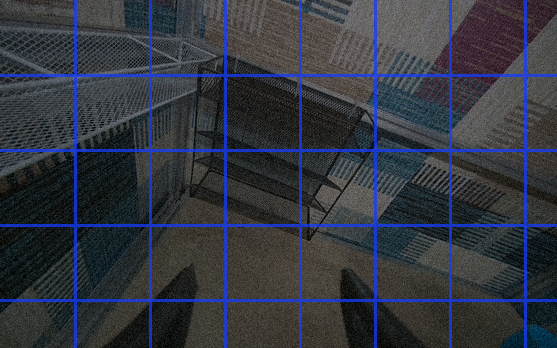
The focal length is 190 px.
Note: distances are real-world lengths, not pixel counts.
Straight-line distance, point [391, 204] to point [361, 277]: 8.7 inches.
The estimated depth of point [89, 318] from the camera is 13.4 inches.
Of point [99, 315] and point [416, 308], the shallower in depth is point [99, 315].
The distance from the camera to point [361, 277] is 21.8 inches.
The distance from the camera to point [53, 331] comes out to 13.0 inches.
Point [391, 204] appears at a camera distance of 23.3 inches.
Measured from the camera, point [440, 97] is 16.9 inches away.
